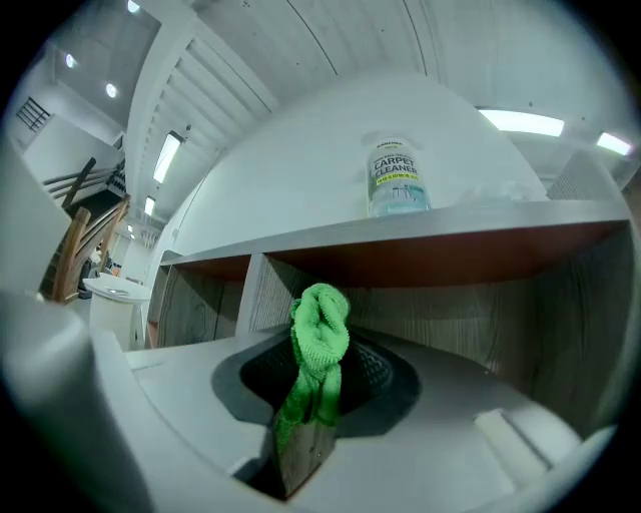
Prompt: Measure the surface at column 281, row 190 to the bright green cloth at column 317, row 340, straight line. A rough figure will do.
Response: approximately 14 in

Prompt: Measure the surface at column 347, row 266 to the surface at column 324, row 349, straight line. A rough figure will do.
Response: approximately 2 in

Prompt: Measure the surface at column 273, row 114 to the surface at column 375, row 245, straight line. A rough figure will do.
Response: approximately 57 in

Prompt: Measure the surface at column 293, row 337 to the surface at column 403, row 278, straight line. A rough figure will do.
Response: approximately 4 in

Prompt: the camera and the surface at column 281, row 190 less than 8 in apart? (yes/no)
Response: no

Prompt: how far away is the bright green cloth at column 317, row 340 from the camera in this shot
A rough figure will do.
Response: approximately 3 in

Prompt: i need the depth for the surface at column 347, row 266
A rough figure will do.
Response: approximately 4 in

Prompt: How far away from the viewer does the surface at column 324, row 349 sit? A rough figure will do.
Response: approximately 3 in

